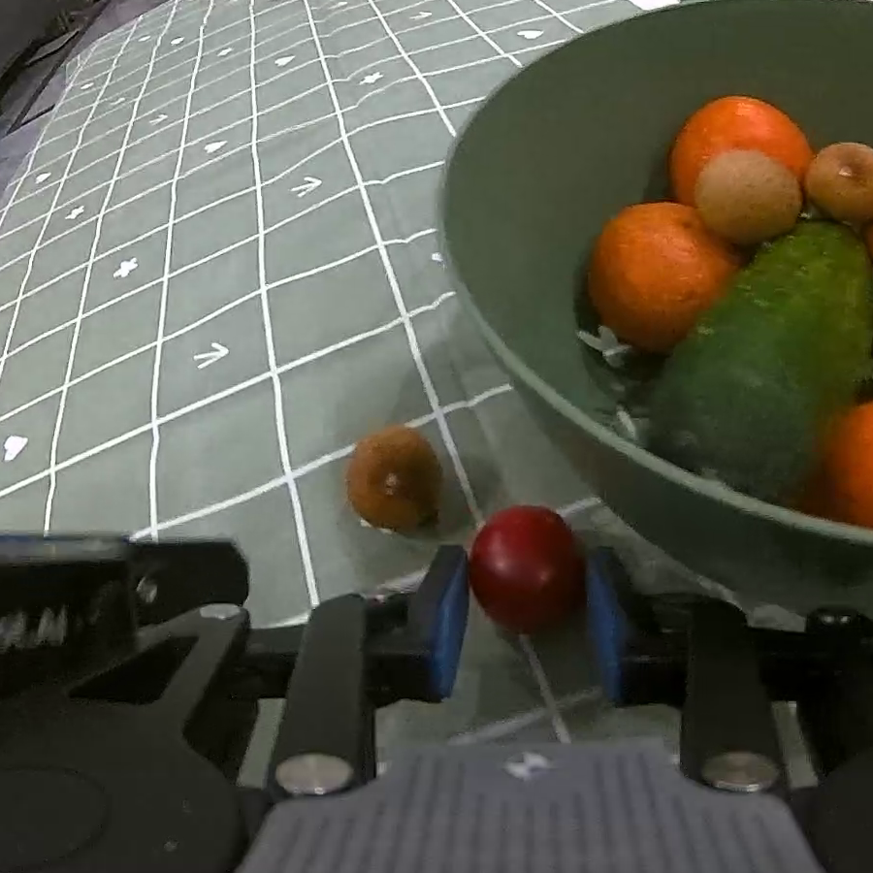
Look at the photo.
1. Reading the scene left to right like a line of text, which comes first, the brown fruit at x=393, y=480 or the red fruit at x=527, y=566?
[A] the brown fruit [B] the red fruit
[A] the brown fruit
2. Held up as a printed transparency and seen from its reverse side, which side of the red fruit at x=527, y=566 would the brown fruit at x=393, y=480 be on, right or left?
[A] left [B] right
[B] right
